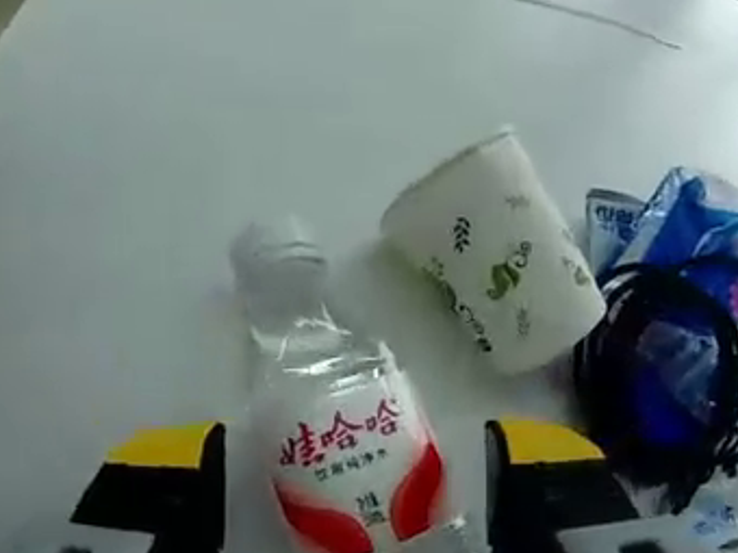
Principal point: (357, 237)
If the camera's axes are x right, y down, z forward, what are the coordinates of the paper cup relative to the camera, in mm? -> (43, 1, 154)
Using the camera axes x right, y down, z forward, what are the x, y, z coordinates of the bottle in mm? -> (-1, 59, 109)
